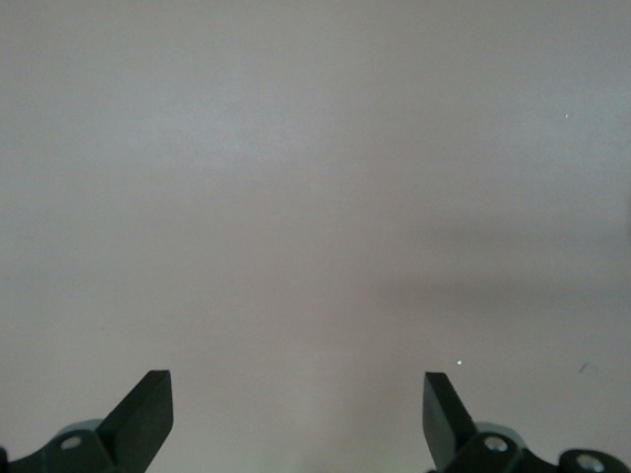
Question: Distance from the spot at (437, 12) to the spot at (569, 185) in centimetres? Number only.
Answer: 31.2

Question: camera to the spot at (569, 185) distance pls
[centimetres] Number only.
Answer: 60.8

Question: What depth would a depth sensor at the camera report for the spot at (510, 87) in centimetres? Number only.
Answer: 59.6

